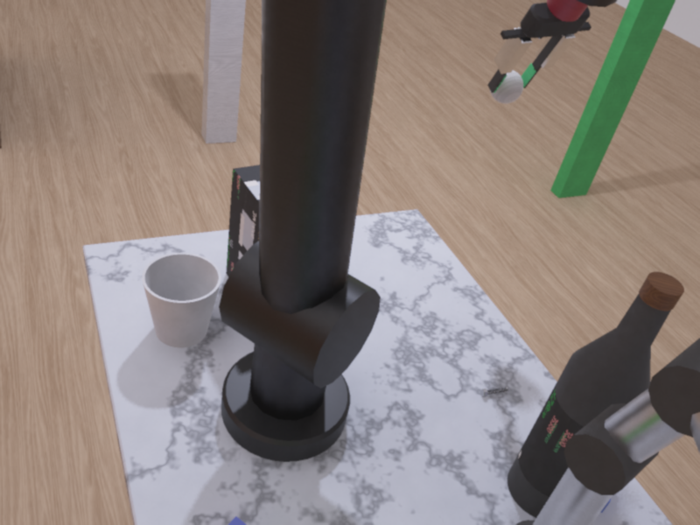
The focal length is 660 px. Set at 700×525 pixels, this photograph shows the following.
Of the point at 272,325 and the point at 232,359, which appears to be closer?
the point at 272,325

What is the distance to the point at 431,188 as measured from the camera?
2773 millimetres

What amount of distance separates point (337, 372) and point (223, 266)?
338mm

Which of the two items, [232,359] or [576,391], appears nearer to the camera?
[576,391]

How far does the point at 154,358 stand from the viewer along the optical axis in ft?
2.560

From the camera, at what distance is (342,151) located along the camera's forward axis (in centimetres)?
48.7

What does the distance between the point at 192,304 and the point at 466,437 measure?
35.1cm

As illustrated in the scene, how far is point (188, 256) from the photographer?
80.5cm

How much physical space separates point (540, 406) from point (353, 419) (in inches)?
9.55

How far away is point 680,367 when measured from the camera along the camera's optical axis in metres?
0.433

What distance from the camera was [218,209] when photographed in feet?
7.880

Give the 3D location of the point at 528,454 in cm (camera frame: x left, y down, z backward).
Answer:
(-18.3, 19.8, -68.0)

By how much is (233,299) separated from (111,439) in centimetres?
114.1

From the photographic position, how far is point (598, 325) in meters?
2.242

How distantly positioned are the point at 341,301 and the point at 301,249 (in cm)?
7.5

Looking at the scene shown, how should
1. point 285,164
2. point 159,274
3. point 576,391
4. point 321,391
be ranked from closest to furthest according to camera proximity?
point 285,164 → point 576,391 → point 321,391 → point 159,274

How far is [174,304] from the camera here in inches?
29.10

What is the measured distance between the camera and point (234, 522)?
0.610 meters

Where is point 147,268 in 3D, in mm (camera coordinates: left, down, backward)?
(237, 7, -772)

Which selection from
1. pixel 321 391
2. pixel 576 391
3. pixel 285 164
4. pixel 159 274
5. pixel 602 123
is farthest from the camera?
pixel 602 123

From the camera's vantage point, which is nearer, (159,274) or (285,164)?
(285,164)

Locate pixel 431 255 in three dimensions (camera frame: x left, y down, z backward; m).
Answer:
(-0.128, -0.012, -1.035)

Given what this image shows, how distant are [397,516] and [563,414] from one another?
0.198 meters
